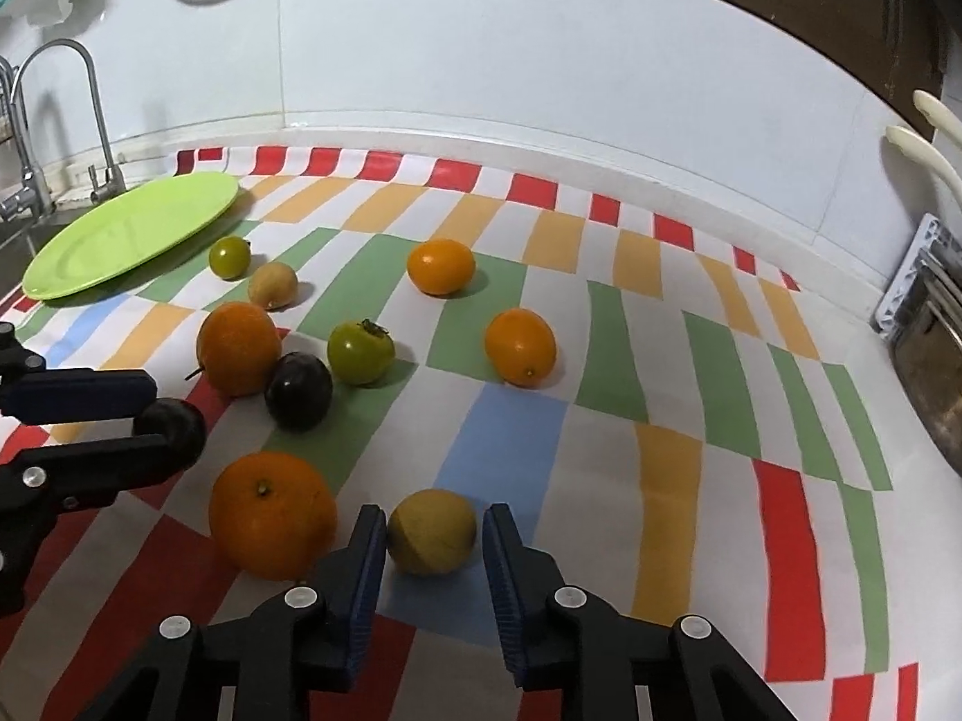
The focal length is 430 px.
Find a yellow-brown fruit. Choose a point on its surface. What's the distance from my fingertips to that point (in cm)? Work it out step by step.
Where the fingertips would meet: at (437, 520), depth ≈ 12.9 cm
Yellow-brown fruit: at (431, 531), depth ≈ 11.6 cm
Ahead = object depth - fingertip depth = 11.6 - 12.9 = -1.3 cm
Right of the fingertips ≈ -0.2 cm
Down from the fingertips ≈ 0.0 cm
Straight-line distance = √(ahead² + right² + down²) = √((-1.3)² + (-0.2)² + 0.0²) = 1.3 cm
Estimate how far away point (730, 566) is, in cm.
13.1
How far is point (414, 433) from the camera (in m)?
0.170
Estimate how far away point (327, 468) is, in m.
0.157
